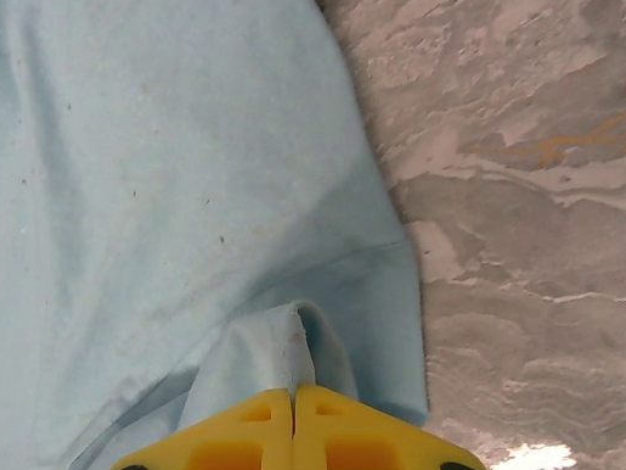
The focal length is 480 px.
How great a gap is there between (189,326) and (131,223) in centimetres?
5.0

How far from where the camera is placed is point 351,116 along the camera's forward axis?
0.522ft

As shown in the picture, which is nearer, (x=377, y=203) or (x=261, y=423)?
(x=261, y=423)

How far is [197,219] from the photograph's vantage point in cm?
18.4

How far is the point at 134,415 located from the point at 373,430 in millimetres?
162

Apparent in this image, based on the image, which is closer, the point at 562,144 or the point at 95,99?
the point at 562,144

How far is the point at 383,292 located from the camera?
16.0cm

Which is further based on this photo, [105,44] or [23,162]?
[23,162]

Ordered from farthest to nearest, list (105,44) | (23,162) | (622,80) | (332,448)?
1. (23,162)
2. (105,44)
3. (622,80)
4. (332,448)

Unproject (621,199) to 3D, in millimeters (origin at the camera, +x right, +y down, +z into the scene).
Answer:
(85, -10, 135)

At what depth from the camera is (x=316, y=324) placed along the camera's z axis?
0.463 ft

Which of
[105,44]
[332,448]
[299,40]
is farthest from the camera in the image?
[105,44]

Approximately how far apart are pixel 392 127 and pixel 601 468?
11.9 cm

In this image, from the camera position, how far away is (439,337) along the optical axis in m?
0.156

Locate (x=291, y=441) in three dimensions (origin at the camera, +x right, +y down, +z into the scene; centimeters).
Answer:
(-0.3, 3.1, 7.0)

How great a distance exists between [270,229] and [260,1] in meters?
0.081

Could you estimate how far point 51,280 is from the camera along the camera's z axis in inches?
8.38

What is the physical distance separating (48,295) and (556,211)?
8.29 inches

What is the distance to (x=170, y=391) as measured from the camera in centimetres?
19.3

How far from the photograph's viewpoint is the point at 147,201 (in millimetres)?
192

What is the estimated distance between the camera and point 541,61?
0.140 metres

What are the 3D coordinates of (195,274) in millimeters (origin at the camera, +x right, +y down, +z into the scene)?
(-47, 16, 185)

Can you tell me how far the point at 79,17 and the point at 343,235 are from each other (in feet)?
0.491
